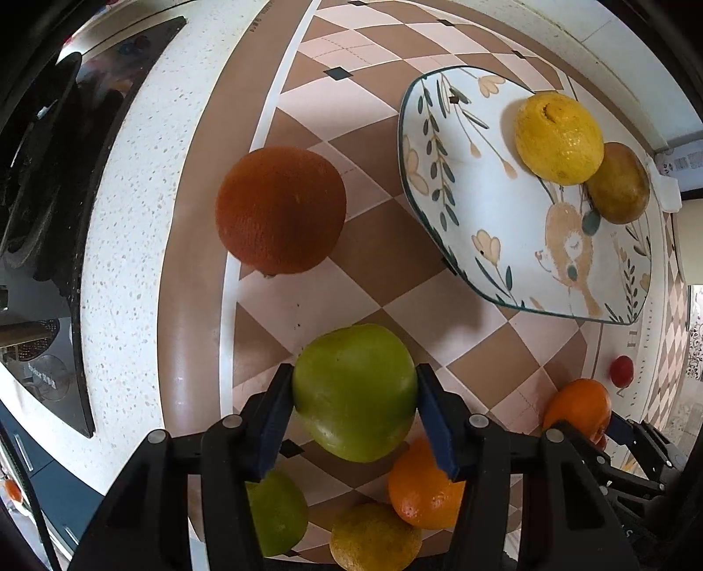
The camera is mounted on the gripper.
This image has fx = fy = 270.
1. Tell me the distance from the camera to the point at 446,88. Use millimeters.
Roughly 122 mm
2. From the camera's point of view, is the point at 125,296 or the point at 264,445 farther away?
The point at 125,296
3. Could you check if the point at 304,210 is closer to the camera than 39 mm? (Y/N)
N
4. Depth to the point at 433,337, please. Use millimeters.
Roughly 146 mm
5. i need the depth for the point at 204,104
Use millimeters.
Roughly 126 mm
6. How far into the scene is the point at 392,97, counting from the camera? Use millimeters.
Roughly 139 mm
